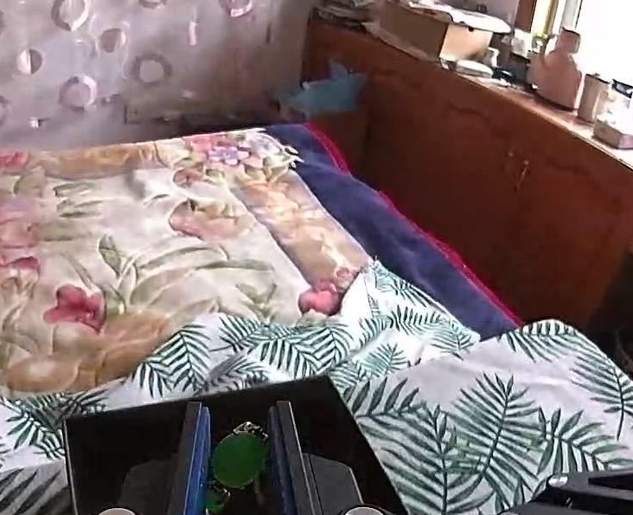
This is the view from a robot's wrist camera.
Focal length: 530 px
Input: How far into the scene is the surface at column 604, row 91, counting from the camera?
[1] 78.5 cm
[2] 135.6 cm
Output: [2]
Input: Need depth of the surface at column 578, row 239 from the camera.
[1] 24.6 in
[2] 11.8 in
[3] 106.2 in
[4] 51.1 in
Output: [4]
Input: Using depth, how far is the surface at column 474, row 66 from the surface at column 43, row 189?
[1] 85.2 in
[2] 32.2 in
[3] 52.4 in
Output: [3]
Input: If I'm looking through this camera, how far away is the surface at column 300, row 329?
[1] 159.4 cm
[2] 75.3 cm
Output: [2]
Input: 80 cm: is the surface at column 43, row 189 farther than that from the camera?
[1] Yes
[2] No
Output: [1]
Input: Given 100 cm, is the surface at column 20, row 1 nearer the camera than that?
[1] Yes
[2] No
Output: [2]
